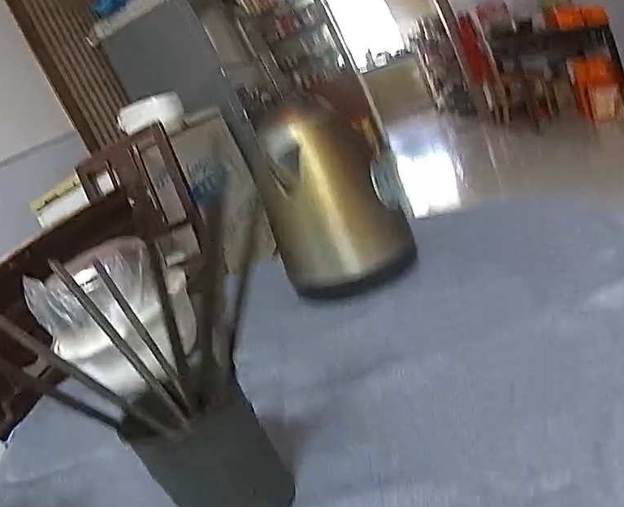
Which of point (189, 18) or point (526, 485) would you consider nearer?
point (526, 485)

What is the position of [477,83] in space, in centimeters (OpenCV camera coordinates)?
(144.2, -155.2, 405.4)

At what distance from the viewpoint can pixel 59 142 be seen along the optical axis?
2249mm

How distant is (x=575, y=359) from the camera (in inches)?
12.75

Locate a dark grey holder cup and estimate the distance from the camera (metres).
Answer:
(228, 470), 0.251 metres

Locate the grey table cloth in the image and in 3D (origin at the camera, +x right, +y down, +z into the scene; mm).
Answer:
[521,470], at (127, 117, 254)

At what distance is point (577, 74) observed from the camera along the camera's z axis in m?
3.394

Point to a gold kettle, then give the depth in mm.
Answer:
(334, 202), 510 mm

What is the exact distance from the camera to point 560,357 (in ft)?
1.093

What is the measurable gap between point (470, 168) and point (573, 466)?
3.004 m

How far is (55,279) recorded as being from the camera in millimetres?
527

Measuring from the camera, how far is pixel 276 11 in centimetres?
425.1

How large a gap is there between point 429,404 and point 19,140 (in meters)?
2.262

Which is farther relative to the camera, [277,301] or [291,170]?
[277,301]

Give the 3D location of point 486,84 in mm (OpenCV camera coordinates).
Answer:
(1504, -1535, 3999)

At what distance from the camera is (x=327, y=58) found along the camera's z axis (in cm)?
436.6

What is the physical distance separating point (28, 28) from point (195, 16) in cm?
92.7

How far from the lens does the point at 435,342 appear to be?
40.8 centimetres

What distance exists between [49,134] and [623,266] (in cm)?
244.6

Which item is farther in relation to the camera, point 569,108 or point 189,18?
point 569,108
